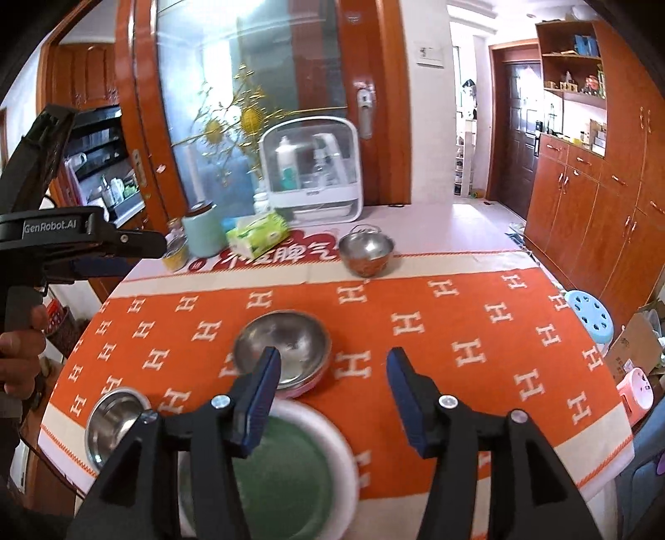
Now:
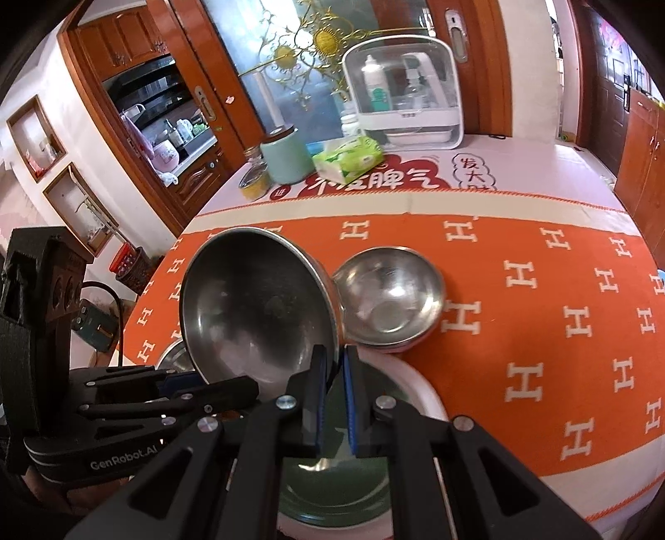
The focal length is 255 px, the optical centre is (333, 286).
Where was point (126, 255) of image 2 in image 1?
[54, 312]
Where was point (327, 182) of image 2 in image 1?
[238, 256]
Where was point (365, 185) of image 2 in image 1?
[270, 259]
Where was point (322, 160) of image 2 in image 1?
[235, 236]
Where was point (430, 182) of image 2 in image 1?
[328, 253]
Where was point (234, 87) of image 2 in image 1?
[166, 157]
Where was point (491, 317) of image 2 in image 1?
[381, 362]
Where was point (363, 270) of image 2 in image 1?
[262, 331]
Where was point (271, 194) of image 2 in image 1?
[189, 266]
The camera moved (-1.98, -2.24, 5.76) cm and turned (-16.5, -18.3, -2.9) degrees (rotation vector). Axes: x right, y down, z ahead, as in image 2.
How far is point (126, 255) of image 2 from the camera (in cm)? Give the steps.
In image 1: (54, 312)
Lens distortion: too large to triangulate
Estimated depth: about 110.6 cm
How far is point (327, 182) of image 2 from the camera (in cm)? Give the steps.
In image 1: (238, 256)
Lens distortion: too large to triangulate
Estimated depth: about 55.0 cm
